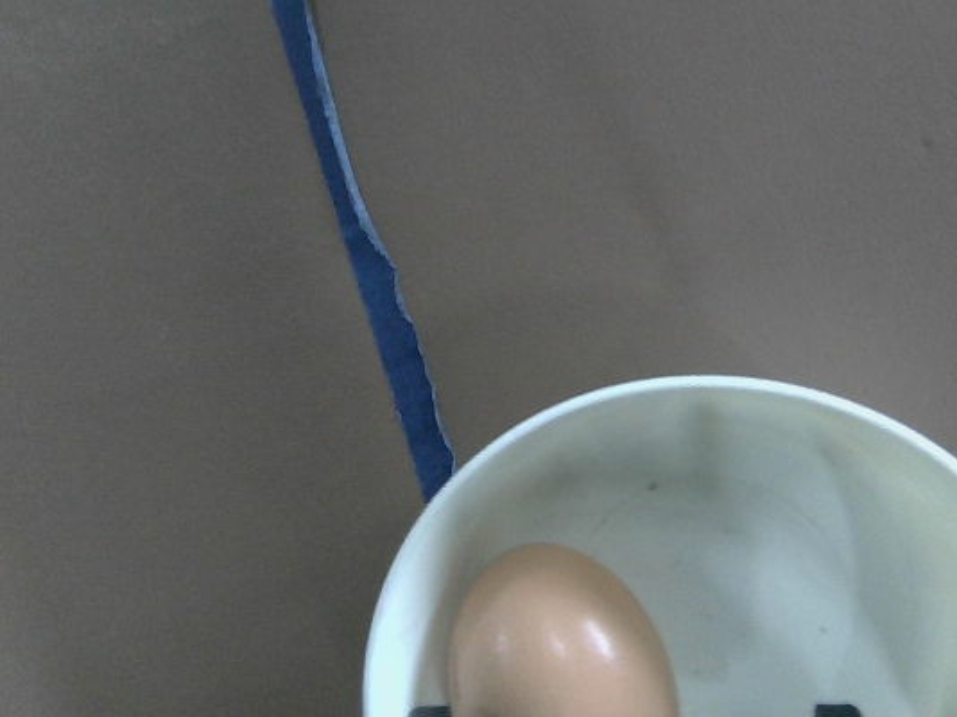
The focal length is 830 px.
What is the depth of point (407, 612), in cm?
15.5
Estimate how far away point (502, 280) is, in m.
0.187
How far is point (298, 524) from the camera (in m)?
0.198
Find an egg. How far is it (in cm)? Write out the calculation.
Pixel: (560, 639)
Endpoints: (452, 630), (656, 630)
Size in pixels = 656 − 452 = 204 px
True size ≈ 4.0 cm
Depth = focal length × true size / size in pixels = 830 × 4.0 / 204 = 16.3 cm
